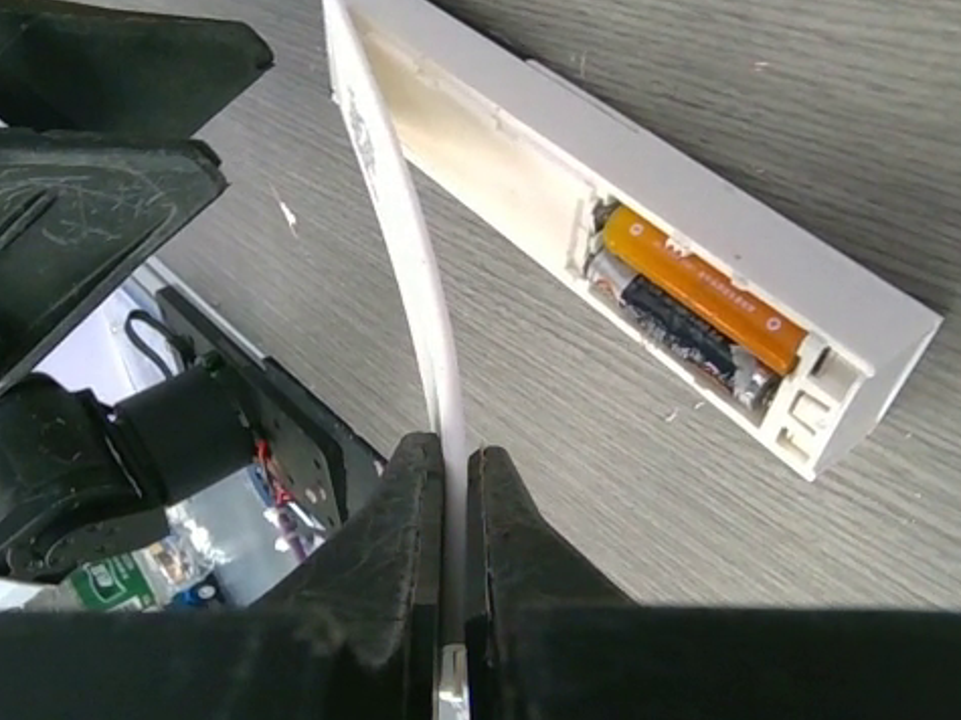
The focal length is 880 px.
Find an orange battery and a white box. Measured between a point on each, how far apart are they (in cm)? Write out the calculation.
Orange battery: pixel (739, 314), depth ≈ 14.5 cm
White box: pixel (506, 132), depth ≈ 17.2 cm
Offset across the image ≈ 5.3 cm
Depth offset = 17.2 - 14.5 = 2.7 cm
Distance = √(offset across the image² + depth offset²) = √(5.3² + 2.7²) = 5.9 cm
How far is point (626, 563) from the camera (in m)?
0.25
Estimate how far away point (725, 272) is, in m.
0.14
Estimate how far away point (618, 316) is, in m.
0.17
